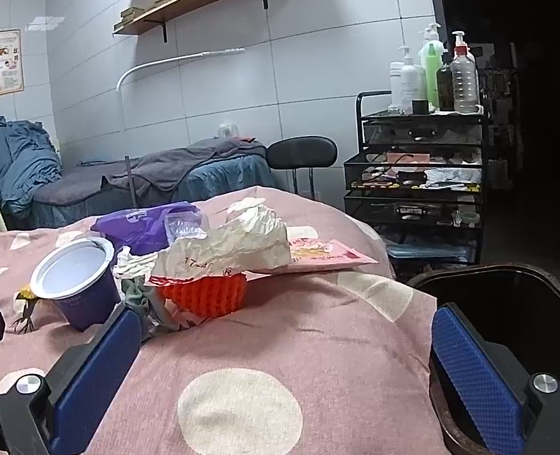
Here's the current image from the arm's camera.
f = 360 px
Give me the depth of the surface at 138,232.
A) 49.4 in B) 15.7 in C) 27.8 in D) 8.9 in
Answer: B) 15.7 in
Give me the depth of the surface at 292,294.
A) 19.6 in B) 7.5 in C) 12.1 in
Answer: C) 12.1 in
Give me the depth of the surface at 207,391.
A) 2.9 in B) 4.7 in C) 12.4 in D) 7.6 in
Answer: D) 7.6 in
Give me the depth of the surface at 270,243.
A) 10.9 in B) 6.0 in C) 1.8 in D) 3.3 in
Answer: A) 10.9 in
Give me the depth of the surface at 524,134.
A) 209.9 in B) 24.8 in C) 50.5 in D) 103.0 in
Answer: D) 103.0 in
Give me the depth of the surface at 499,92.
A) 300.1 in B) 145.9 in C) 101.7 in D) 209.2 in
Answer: C) 101.7 in
